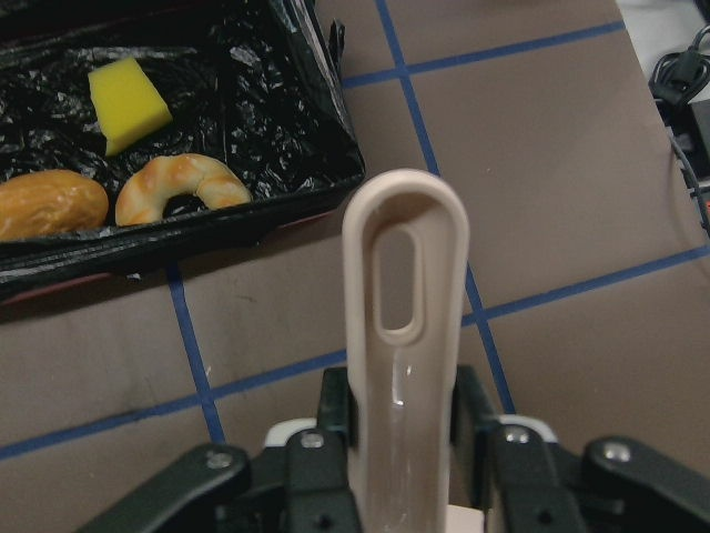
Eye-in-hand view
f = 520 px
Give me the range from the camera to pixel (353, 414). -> 142 mm, roughly.
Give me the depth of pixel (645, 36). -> Estimated at 571 mm.
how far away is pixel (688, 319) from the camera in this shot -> It's 475 mm away.
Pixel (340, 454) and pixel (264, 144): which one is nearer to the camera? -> Pixel (340, 454) is closer to the camera.
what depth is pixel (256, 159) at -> Roughly 434 mm from the viewpoint.
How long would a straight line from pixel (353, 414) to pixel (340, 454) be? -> I'd say 39 mm.
